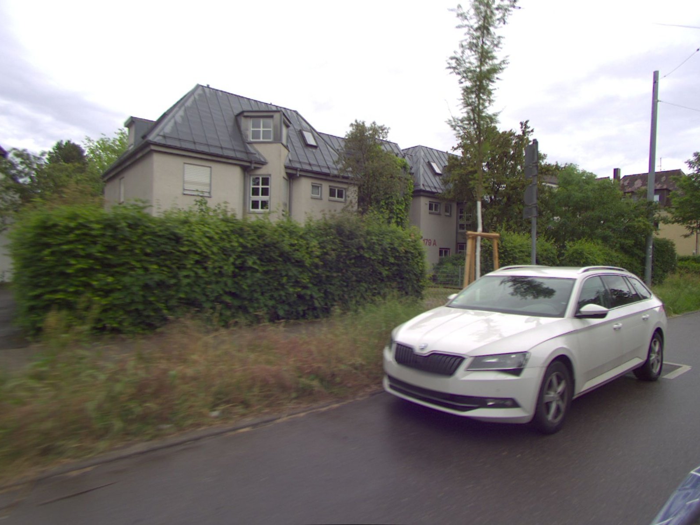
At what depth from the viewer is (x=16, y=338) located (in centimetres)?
697

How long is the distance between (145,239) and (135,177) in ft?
46.5

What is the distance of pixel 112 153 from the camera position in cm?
3055

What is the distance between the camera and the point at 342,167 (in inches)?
784

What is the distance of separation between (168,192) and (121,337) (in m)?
11.9

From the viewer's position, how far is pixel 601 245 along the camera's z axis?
19110 mm

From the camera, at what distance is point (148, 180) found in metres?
18.0

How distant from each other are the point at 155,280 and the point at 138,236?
0.77 meters

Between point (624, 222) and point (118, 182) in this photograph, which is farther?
point (118, 182)

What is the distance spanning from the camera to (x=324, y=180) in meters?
22.8

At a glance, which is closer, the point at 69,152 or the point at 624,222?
the point at 624,222

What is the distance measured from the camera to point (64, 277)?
22.4ft

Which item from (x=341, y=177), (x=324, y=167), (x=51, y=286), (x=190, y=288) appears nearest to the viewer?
(x=51, y=286)

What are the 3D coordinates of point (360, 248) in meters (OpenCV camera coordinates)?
(0.25, -0.33, 10.44)

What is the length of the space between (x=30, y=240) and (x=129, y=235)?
1480 mm

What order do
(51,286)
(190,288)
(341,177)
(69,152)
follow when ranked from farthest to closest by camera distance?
1. (69,152)
2. (341,177)
3. (190,288)
4. (51,286)

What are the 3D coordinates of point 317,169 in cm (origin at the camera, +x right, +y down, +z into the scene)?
(-165, -455, 2215)

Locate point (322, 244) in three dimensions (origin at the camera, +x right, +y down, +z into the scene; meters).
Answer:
(-0.61, -0.39, 9.80)

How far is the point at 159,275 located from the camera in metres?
7.44

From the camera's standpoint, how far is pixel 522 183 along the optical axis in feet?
74.4

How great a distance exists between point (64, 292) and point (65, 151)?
226 ft

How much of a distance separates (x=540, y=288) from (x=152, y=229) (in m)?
6.48

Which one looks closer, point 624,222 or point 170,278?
point 170,278
